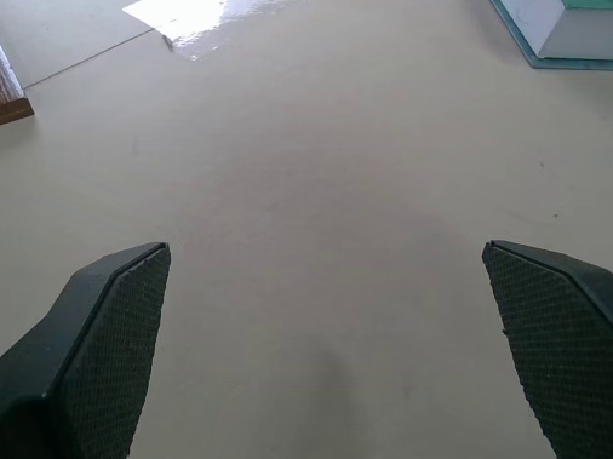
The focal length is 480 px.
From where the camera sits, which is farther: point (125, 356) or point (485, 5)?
point (485, 5)

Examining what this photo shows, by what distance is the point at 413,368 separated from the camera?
13.0 centimetres

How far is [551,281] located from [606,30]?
8.22 inches

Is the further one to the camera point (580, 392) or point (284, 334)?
point (284, 334)

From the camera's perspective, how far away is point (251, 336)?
0.130 m

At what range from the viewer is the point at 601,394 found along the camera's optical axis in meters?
0.068

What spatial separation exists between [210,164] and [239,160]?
0.035 ft

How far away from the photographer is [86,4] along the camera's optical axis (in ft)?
0.751

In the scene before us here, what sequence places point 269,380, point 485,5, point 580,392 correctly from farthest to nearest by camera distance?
point 485,5, point 269,380, point 580,392

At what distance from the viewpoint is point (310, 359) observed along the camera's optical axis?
12.9cm

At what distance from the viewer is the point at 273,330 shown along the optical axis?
132 millimetres

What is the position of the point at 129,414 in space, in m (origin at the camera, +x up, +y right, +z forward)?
(-0.030, -0.029, 0.076)

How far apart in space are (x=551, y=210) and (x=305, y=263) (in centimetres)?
9.3

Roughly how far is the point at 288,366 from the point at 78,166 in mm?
103

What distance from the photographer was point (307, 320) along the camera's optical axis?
0.136m

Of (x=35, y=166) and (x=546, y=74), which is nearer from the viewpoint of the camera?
(x=35, y=166)

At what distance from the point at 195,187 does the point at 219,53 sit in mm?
82

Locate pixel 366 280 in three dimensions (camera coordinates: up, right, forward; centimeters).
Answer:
(-1.5, 1.8, 14.6)

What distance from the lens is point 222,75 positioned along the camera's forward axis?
203 mm

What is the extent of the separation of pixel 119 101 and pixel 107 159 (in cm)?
3.4

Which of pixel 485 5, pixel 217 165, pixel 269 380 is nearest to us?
pixel 269 380

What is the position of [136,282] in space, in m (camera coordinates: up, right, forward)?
(-0.009, -0.029, 0.081)

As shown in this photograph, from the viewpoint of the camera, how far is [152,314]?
9.0 centimetres
